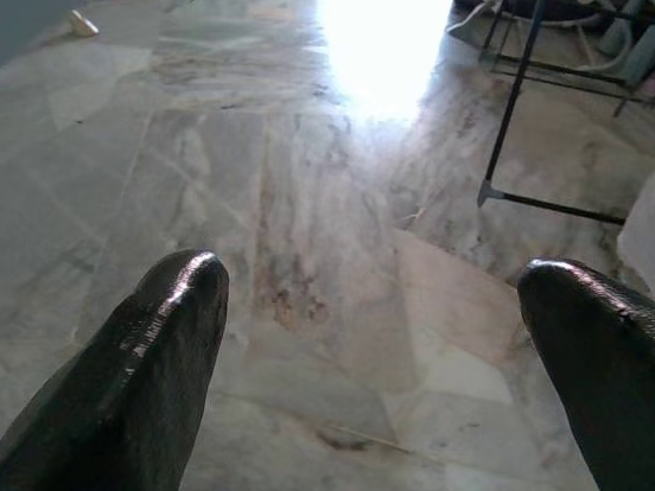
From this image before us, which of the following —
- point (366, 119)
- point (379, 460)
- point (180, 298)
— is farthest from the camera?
point (366, 119)

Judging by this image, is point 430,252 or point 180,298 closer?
point 180,298

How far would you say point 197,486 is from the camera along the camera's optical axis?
750mm

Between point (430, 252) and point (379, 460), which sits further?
point (430, 252)

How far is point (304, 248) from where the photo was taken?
3.510 ft

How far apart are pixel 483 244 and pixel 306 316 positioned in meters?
0.466

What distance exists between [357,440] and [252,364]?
9.13 inches

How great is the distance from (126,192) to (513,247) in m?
0.914

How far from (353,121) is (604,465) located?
1.399 meters

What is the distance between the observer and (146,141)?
1.269m

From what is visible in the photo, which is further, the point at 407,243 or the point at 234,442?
the point at 407,243

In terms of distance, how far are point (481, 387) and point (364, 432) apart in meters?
0.240

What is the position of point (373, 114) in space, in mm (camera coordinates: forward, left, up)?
(1449, -139, 391)

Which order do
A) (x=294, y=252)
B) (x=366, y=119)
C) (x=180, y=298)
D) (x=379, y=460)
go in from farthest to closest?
(x=366, y=119) → (x=294, y=252) → (x=379, y=460) → (x=180, y=298)

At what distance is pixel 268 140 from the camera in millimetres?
1319

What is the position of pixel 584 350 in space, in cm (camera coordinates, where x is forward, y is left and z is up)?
(7.9, -4.4, -1.8)

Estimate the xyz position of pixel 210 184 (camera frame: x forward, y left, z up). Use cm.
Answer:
(118.2, 28.0, 14.6)

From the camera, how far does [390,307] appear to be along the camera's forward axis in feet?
3.229

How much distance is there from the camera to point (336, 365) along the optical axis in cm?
89.3

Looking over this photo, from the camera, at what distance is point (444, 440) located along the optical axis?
2.687ft

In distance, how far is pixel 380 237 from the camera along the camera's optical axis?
1112 mm

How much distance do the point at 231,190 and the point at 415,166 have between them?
49.1 centimetres

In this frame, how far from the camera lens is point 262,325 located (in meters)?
0.935
